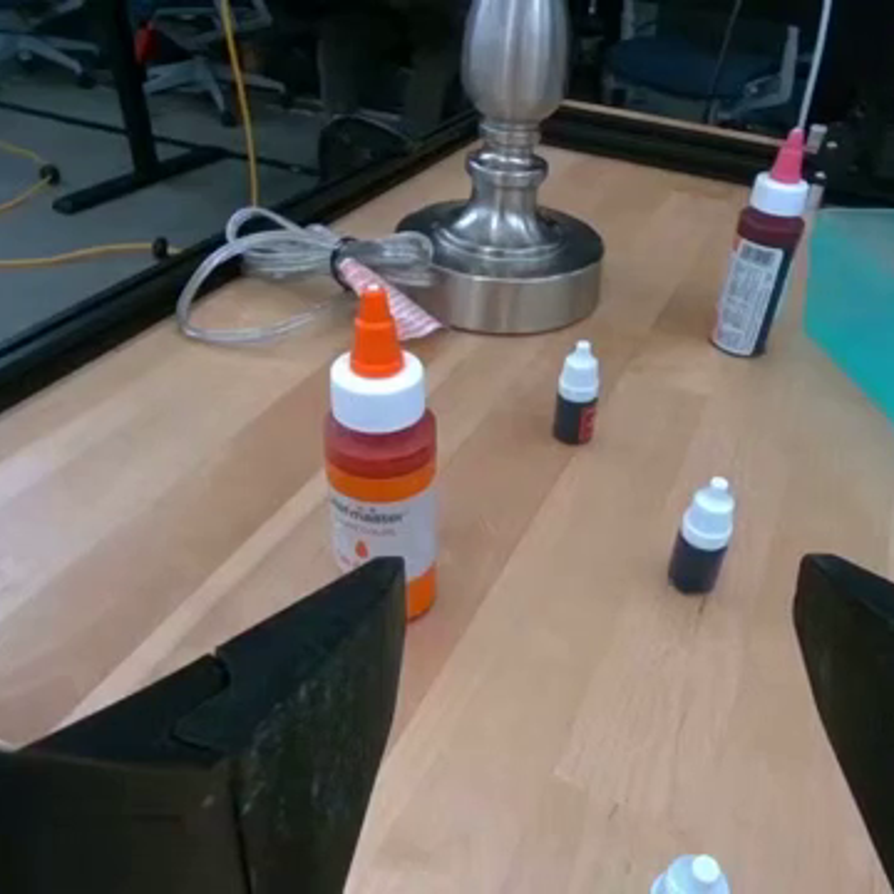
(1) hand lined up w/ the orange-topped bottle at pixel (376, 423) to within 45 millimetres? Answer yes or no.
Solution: no
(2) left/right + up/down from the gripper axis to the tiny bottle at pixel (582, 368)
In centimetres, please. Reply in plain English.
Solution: The in-plane displacement from the gripper axis to the tiny bottle at pixel (582, 368) amounts to 0.9 centimetres right and 3.0 centimetres down.
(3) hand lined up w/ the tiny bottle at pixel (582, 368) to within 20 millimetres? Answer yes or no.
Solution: no
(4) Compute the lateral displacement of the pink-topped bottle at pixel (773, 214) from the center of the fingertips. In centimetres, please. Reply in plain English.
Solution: The lateral shift required before the jaws line up with the pink-topped bottle at pixel (773, 214) is 10.9 centimetres right.
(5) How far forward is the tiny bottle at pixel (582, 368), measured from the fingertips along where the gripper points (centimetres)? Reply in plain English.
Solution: The tiny bottle at pixel (582, 368) lies ahead of the gripper tips, along the gripper axis, by 25.4 centimetres.
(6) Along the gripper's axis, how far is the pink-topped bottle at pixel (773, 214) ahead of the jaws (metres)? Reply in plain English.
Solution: Along the tool axis, the pink-topped bottle at pixel (773, 214) sits beyond the tool tip by 0.327 metres.
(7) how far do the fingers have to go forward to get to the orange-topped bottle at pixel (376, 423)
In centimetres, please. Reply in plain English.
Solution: To be level with the orange-topped bottle at pixel (376, 423), the gripper must still advance 12.5 centimetres.
